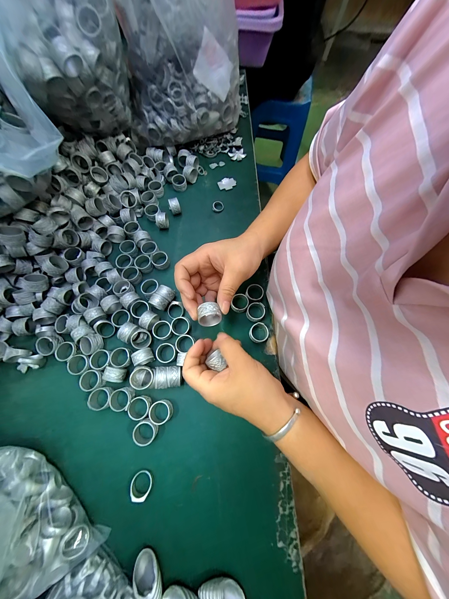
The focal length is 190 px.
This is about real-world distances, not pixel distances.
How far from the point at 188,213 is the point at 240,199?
108 mm

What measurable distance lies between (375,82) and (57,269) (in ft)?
1.362

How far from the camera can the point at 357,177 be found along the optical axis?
159 millimetres

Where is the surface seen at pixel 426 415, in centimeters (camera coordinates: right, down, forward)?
(11.2, 6.4, 10.7)

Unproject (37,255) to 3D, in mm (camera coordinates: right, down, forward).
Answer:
(-288, -68, 298)

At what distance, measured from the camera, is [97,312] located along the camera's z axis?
11.30 inches

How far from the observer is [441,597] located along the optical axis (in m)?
0.135

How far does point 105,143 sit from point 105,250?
196 millimetres

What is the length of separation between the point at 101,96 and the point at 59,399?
439 mm

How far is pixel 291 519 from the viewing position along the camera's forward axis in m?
0.229

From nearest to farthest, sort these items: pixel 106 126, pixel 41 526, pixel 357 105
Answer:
pixel 357 105 < pixel 41 526 < pixel 106 126

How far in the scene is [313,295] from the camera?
0.668 ft

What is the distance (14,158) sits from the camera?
0.695ft

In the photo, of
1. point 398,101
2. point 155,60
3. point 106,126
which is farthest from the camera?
point 106,126

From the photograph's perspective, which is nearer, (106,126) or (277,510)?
(277,510)

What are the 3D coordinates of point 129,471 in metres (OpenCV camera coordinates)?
(-0.120, 0.215, 0.242)

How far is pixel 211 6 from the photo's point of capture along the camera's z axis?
0.251m

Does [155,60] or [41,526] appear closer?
[41,526]

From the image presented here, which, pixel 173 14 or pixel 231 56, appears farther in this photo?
pixel 231 56

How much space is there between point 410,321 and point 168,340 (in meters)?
0.271

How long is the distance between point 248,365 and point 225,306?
0.072m

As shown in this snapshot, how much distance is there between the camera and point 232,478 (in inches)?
9.51

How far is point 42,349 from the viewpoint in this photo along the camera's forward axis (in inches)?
10.90
